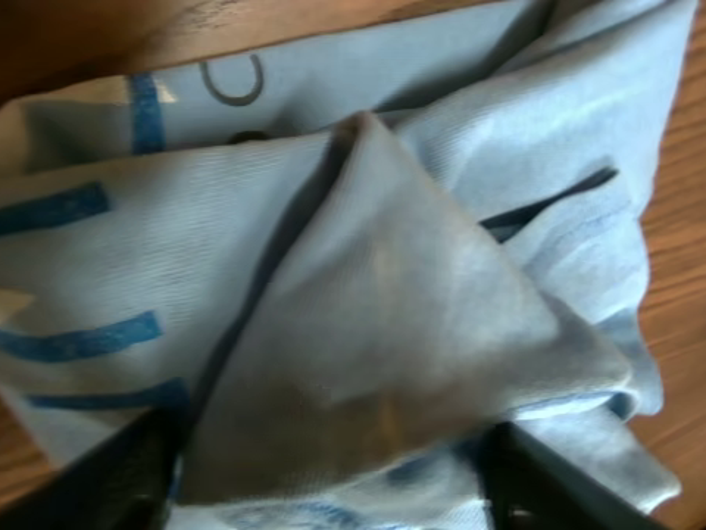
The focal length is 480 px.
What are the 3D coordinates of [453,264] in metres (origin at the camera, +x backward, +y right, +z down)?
(-0.093, 0.019, 0.000)

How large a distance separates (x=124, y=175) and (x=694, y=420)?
0.384m

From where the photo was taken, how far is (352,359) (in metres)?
0.086

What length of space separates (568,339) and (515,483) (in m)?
0.034

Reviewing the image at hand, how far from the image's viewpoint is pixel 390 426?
8.5cm

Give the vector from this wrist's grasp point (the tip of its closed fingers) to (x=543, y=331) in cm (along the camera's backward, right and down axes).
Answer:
(-0.6, 4.5, -2.0)

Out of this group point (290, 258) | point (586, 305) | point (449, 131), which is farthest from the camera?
point (586, 305)

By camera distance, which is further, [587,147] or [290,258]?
[587,147]

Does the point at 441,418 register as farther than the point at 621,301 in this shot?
No

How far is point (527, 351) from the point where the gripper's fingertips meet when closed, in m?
0.043

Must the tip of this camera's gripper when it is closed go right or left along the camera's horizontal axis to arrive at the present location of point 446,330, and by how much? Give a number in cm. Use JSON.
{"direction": "right", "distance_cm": 2.3}

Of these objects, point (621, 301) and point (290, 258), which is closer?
point (290, 258)

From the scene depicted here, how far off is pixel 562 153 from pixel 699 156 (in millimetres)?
118

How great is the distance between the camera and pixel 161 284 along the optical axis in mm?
83

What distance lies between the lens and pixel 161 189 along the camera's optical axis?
0.255 ft

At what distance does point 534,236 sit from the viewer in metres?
0.123

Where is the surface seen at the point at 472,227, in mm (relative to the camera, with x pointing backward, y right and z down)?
(-98, 24, -8)

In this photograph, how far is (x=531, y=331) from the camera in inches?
3.90

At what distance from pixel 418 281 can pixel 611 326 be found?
0.078 m

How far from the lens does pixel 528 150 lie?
0.383 ft

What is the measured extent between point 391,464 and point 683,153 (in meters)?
0.182

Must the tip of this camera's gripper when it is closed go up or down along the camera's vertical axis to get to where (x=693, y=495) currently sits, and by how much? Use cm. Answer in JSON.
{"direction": "down", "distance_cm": 15.5}

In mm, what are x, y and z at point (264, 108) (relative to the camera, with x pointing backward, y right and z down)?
(-117, -22, -39)

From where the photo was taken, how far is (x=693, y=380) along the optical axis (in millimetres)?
295

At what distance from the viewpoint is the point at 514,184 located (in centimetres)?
12.0

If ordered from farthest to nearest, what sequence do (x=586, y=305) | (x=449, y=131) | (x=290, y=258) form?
(x=586, y=305), (x=449, y=131), (x=290, y=258)
